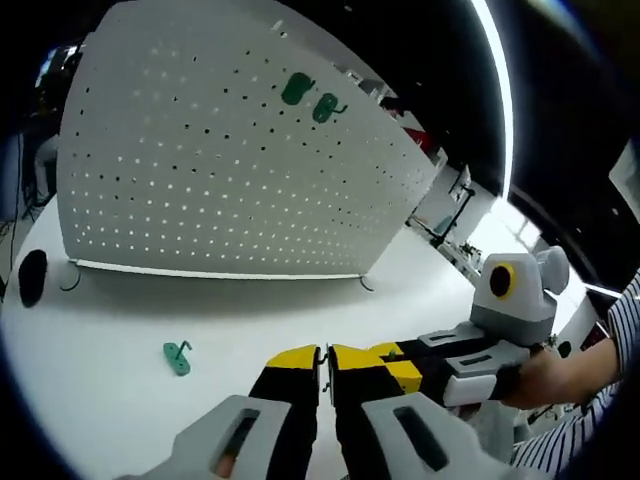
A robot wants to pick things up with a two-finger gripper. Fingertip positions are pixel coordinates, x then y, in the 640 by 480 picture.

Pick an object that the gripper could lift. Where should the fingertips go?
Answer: [[167, 358], [195, 343]]

